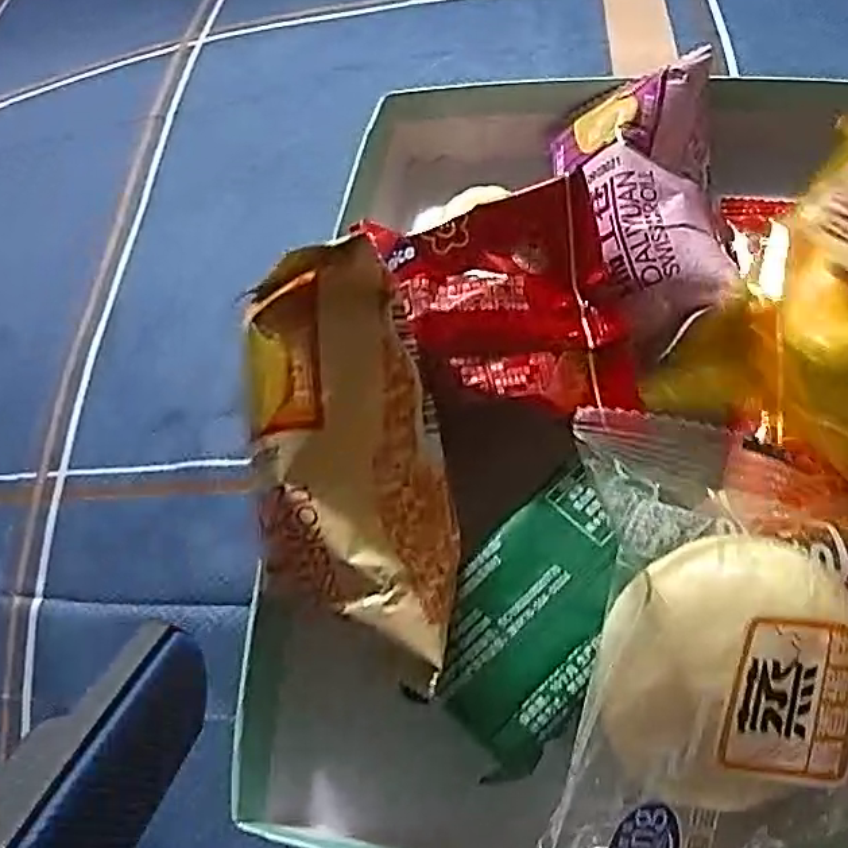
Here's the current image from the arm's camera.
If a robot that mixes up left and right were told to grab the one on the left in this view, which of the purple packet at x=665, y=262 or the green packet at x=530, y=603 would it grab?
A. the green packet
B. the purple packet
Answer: B
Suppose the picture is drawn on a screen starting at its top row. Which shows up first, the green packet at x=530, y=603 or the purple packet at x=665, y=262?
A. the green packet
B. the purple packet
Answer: B
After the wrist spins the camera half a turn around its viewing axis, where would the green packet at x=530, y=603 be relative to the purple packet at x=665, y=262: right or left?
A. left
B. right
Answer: B
